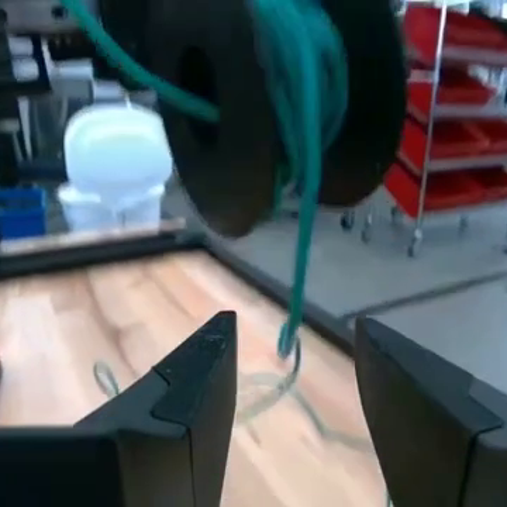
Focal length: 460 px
The small black spool lies to the gripper's left.
The approach-axis offset between the TCP and the small black spool is 0.6 inches.
Seen from the wrist camera, the small black spool sits off the gripper axis vertically, at 1.6 inches up.
